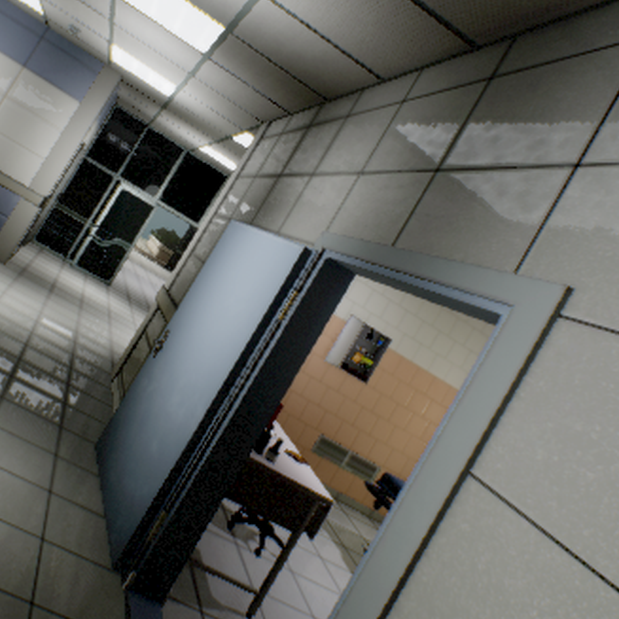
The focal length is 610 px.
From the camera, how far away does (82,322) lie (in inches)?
314

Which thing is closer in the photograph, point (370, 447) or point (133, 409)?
point (133, 409)

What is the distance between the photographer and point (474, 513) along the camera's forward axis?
1701 mm

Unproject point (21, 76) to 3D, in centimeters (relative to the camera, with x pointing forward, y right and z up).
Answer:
(787, -414, 335)

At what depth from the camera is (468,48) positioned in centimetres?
300

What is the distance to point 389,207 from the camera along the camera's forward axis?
2968 millimetres

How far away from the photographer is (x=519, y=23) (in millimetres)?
2608

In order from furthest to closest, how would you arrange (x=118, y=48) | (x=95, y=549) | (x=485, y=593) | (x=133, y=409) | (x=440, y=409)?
(x=440, y=409), (x=118, y=48), (x=133, y=409), (x=95, y=549), (x=485, y=593)

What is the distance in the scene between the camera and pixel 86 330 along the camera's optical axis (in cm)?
774

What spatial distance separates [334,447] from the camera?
7513 millimetres

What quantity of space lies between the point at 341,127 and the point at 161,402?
224cm

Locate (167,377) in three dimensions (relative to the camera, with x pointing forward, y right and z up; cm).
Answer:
(409, -97, -44)

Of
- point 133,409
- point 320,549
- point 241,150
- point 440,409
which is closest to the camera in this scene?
point 133,409

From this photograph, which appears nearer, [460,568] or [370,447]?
[460,568]

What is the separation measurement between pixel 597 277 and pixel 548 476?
54 centimetres

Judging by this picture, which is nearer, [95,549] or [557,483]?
[557,483]

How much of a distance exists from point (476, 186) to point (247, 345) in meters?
1.53

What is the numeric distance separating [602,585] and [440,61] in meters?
2.71

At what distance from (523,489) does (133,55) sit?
679cm

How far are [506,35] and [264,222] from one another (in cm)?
237

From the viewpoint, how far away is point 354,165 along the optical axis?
3633 mm

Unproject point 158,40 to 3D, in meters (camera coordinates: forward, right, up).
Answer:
(5.64, -1.52, 2.71)

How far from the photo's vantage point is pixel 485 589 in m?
1.57
